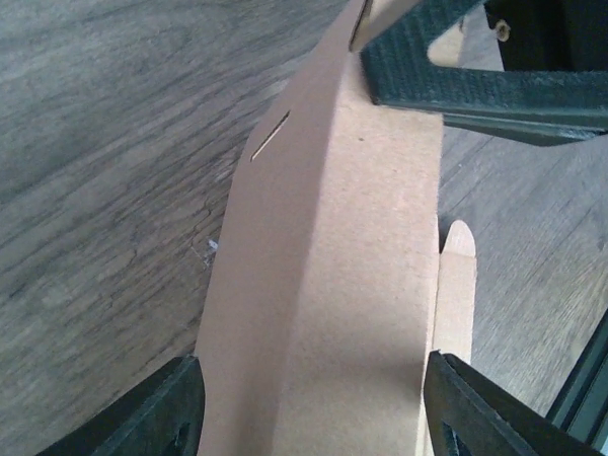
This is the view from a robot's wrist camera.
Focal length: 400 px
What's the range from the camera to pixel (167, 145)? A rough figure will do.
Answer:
Approx. 9 in.
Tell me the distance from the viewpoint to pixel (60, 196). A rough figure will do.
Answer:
Approx. 8 in.
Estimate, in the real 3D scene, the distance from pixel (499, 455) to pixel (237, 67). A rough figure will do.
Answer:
Approx. 10 in.
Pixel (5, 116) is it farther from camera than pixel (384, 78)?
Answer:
Yes.
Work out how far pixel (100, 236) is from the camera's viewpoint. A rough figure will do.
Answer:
Approx. 8 in.
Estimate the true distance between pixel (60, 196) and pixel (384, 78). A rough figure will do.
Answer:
Approx. 7 in.
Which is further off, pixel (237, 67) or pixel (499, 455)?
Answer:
Pixel (237, 67).
